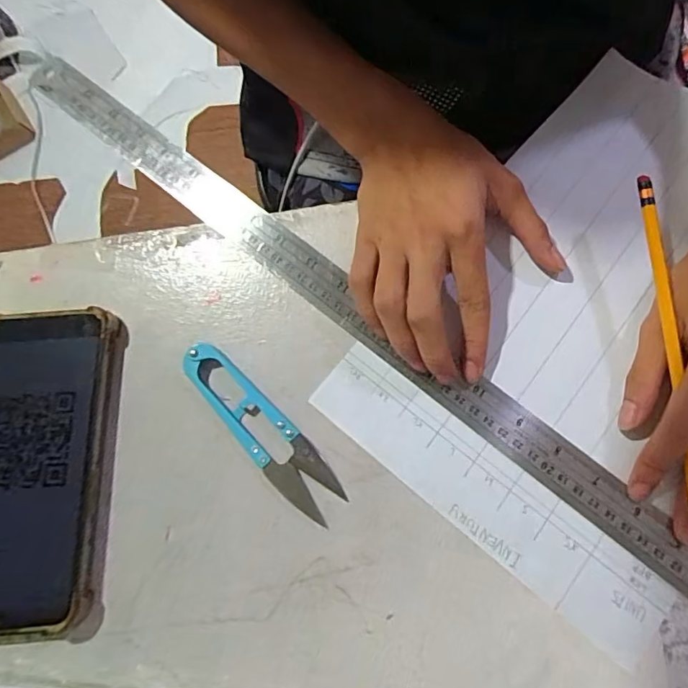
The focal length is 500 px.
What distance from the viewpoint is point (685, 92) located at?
298 millimetres

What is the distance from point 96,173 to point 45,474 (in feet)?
4.469

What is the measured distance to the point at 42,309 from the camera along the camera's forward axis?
0.321 metres

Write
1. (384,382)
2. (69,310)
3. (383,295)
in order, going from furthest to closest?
(69,310) → (384,382) → (383,295)

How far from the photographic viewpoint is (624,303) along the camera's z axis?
273mm

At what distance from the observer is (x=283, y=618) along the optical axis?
27.8 centimetres

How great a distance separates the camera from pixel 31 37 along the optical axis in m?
1.495

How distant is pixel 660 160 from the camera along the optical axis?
28.4 cm

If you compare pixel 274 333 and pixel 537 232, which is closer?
pixel 537 232

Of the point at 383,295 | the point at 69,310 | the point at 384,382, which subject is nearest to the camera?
the point at 383,295

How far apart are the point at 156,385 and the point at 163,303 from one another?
1.92 inches

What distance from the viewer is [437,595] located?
0.877 ft

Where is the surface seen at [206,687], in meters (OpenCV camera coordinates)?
(-0.065, 0.169, 0.278)

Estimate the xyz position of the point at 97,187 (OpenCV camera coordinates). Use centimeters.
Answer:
(-66.2, -44.0, 144.6)

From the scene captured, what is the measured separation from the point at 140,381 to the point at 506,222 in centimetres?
23.6

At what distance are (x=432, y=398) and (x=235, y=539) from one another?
130 mm

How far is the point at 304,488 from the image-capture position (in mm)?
287

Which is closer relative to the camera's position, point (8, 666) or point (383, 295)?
point (383, 295)

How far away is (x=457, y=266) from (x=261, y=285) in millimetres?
121

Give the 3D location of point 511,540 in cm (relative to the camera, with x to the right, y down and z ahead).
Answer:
(9.1, 10.3, 26.5)

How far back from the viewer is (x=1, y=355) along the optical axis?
317 millimetres

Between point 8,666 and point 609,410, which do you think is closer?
point 609,410

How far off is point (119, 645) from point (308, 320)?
0.621 ft
